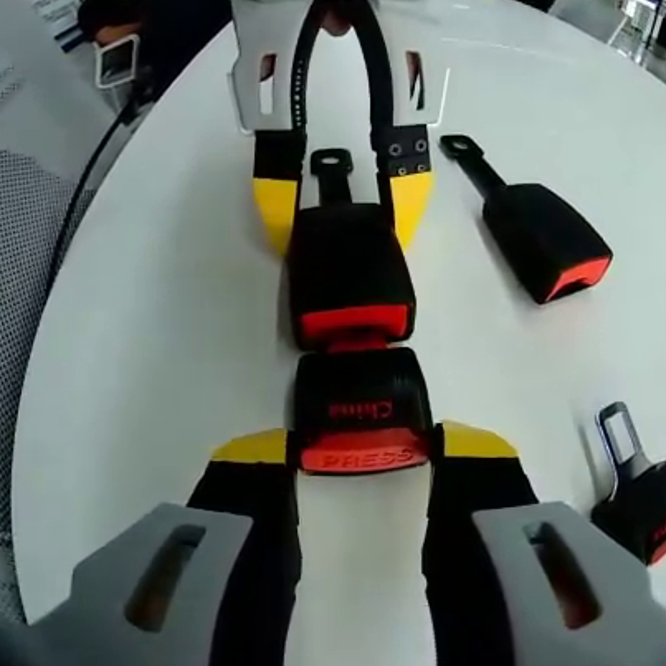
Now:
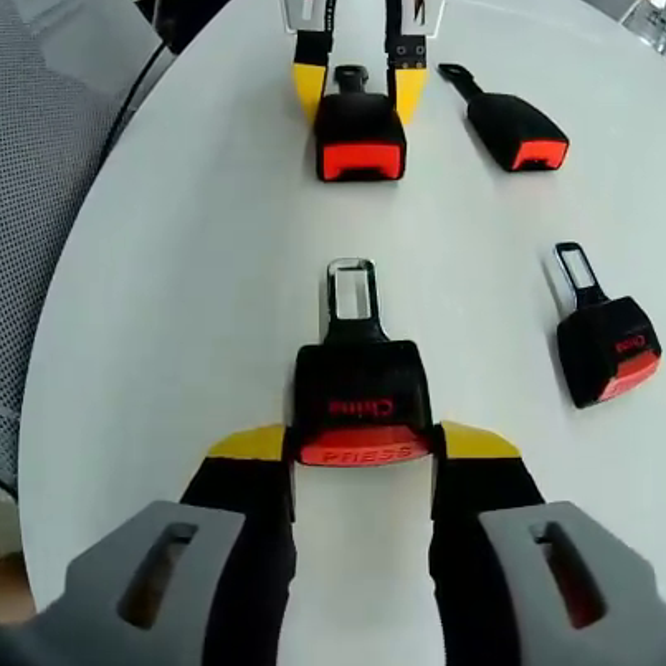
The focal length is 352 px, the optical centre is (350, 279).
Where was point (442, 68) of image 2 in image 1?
[444, 143]
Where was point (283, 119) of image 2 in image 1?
[249, 246]
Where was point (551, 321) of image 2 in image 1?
[587, 503]
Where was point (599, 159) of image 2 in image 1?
[630, 246]
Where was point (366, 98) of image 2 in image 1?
[353, 212]
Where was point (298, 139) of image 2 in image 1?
[269, 275]
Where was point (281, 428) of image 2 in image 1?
on the gripper
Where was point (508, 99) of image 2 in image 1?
[534, 194]
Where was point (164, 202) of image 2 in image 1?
[112, 370]
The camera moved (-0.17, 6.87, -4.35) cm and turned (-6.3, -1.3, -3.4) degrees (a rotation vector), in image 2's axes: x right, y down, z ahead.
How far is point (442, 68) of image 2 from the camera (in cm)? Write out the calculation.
Same point in image 1: (444, 143)
Lens distortion: too large to triangulate
Depth by eye ≈ 27.2 cm
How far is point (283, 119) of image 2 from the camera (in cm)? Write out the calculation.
Same point in image 1: (249, 246)
Lens distortion: too large to triangulate
Depth by eye ≈ 22.9 cm
